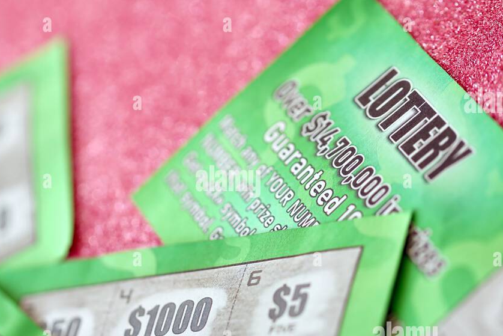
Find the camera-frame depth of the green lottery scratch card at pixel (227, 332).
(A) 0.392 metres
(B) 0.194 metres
(B)
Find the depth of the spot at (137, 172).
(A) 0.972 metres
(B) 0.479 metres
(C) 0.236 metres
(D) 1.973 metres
(C)
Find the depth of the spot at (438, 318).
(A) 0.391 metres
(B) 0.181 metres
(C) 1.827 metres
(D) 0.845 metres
(B)
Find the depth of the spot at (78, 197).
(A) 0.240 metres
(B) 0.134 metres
(A)
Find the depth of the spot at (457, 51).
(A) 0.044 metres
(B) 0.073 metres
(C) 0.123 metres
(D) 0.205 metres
(D)
